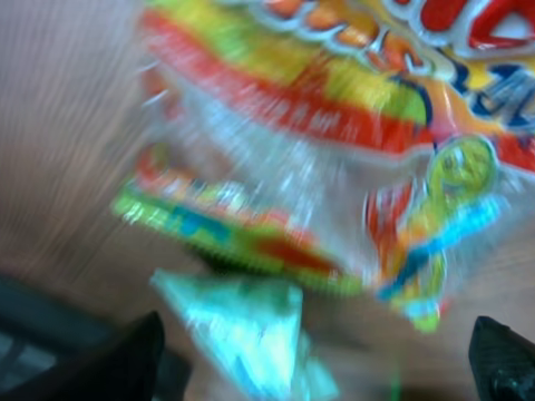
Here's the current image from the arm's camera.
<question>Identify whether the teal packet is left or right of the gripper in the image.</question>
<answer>Left.</answer>
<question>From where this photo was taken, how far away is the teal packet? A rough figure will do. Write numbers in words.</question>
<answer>One hundred seventy-three millimetres.</answer>
